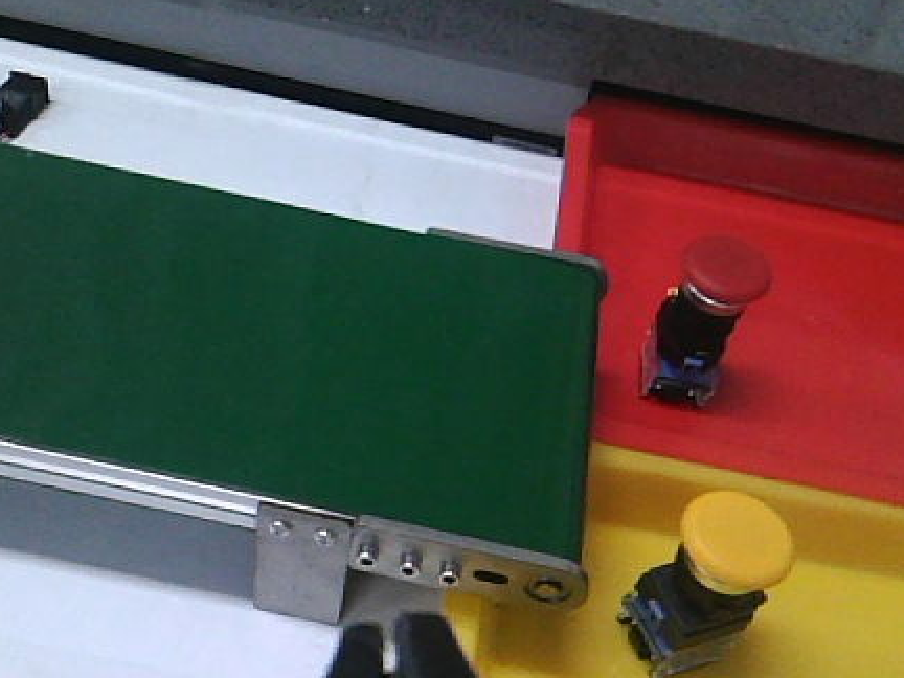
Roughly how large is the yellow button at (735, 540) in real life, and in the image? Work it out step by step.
Real size ≈ 3.6 cm
Opposite edges: (684, 551), (787, 530)
Size in pixels = √((787 - 684)² + (551 - 530)²) = 105 px
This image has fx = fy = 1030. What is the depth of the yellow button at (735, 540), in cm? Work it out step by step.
Depth = focal length × real size / size in pixels = 1030 × 3.6 / 105 = 35.3 cm
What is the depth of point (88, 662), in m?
0.37
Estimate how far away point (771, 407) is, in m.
0.49
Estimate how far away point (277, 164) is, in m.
0.57
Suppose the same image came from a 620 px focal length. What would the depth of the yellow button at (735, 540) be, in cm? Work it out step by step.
Depth = focal length × real size / size in pixels = 620 × 3.6 / 105 = 21.3 cm
